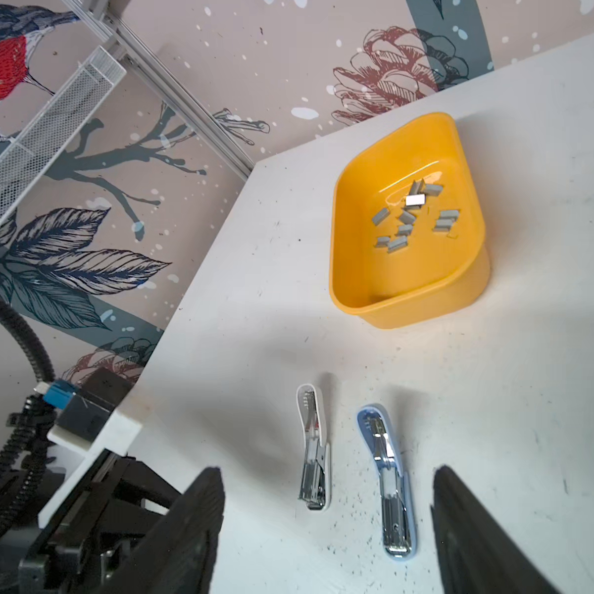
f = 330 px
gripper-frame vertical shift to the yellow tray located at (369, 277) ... down: 8.6 cm
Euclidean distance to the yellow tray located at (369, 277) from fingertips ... 33.7 cm
